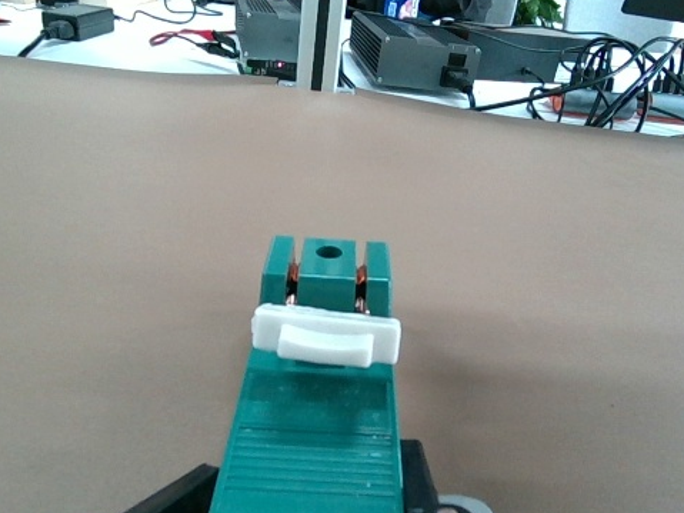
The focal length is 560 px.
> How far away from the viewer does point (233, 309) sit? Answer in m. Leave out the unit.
0.230
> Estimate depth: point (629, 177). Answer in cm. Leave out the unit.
44.3
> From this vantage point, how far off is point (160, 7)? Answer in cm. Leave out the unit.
98.5
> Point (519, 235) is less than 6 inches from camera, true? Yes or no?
No.
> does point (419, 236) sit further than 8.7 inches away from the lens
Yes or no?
Yes.
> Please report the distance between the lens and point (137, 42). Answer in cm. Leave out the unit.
70.0
